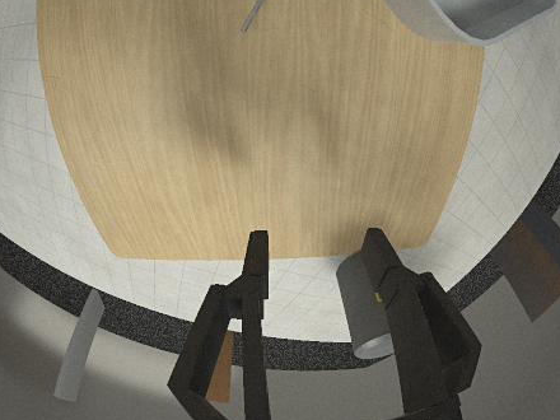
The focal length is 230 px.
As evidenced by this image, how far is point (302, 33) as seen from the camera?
0.390ft

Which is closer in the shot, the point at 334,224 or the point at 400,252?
the point at 334,224

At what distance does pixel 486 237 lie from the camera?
256 millimetres

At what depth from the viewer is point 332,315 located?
34.1 cm

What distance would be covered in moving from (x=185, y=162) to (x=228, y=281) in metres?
0.164

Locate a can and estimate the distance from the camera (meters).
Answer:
(363, 309), 0.190 meters

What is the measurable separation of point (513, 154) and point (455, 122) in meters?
0.134

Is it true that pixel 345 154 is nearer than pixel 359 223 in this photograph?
Yes

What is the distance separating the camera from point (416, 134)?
0.163 metres

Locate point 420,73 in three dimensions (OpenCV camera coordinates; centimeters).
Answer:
(11.1, -10.8, 13.1)

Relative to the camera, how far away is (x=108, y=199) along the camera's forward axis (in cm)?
18.8

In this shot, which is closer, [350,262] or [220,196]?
[220,196]

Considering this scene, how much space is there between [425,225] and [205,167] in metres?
0.245

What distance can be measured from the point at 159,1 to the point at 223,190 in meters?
0.165

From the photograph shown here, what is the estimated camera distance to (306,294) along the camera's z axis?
0.970 feet

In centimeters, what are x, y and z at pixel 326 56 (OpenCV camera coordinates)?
(3.2, -10.6, 12.9)

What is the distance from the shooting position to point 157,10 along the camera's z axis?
0.320ft

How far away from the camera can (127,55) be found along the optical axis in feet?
0.373
